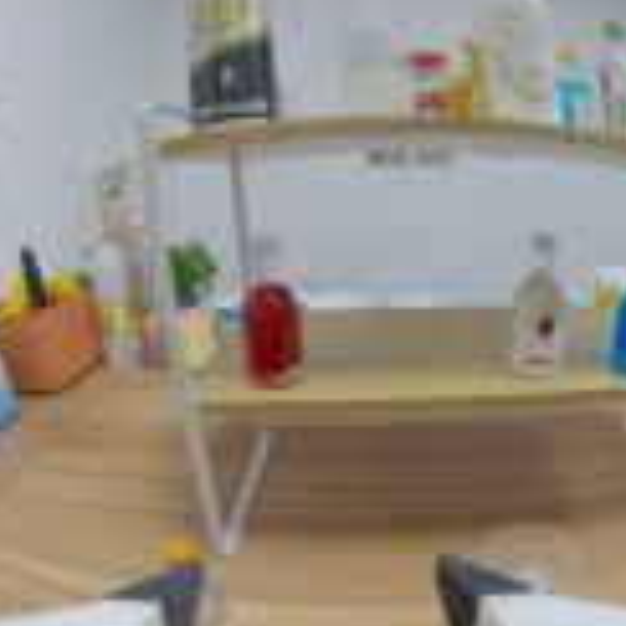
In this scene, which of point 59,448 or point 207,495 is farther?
point 59,448

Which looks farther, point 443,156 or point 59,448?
point 443,156

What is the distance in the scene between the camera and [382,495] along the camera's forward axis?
0.41 metres

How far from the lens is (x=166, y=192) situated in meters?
2.04

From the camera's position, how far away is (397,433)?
519 mm

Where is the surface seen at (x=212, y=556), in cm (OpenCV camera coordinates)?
(-8.7, 21.0, 34.2)

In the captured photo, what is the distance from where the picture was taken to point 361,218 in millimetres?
2055

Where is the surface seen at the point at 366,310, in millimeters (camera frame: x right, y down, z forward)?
(55, -3, 458)

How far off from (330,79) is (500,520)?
1.98 meters

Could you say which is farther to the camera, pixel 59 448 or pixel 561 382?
pixel 59 448

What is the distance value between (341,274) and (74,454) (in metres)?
1.74

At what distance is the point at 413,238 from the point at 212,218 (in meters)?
0.96

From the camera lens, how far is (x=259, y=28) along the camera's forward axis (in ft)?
0.77

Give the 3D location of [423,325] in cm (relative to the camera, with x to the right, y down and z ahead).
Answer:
(10.2, 1.1, 40.6)

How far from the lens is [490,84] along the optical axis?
9.44 inches

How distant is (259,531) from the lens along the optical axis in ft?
1.23

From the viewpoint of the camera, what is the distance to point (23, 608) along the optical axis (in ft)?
0.85

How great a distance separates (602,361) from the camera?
0.30 m

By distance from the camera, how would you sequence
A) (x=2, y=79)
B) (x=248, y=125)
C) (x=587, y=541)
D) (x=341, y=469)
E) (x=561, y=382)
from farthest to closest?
(x=2, y=79), (x=341, y=469), (x=587, y=541), (x=561, y=382), (x=248, y=125)

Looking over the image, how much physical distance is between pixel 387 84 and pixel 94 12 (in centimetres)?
166.2

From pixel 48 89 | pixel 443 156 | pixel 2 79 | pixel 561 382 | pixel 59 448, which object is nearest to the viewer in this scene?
pixel 561 382

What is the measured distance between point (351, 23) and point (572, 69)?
0.23 m

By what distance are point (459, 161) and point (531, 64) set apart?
1.87 metres
